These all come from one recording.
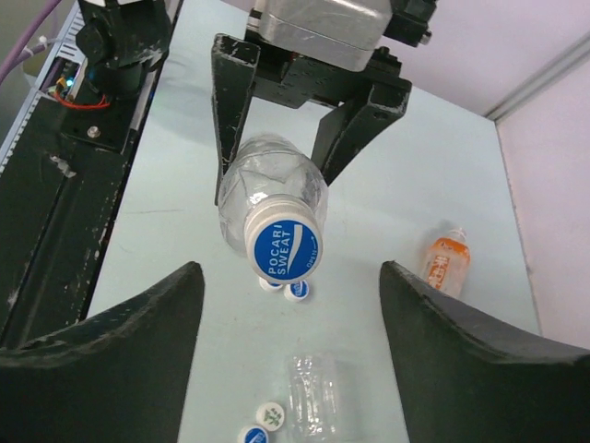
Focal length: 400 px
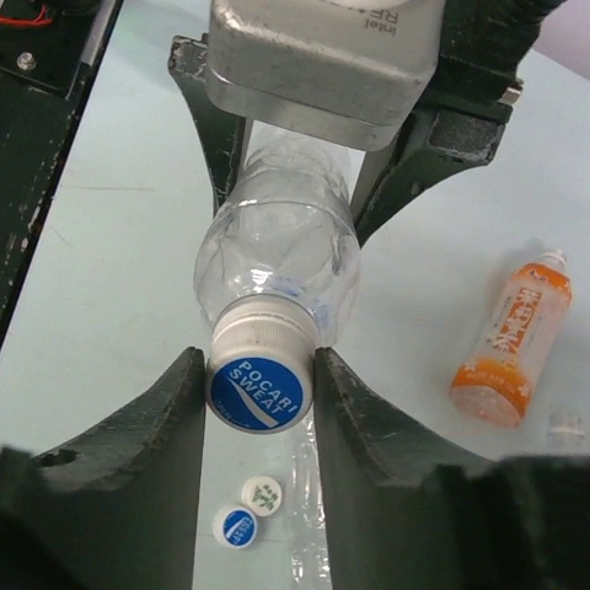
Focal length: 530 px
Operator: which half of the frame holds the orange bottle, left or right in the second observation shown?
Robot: right
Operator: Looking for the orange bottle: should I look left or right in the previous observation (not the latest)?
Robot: right
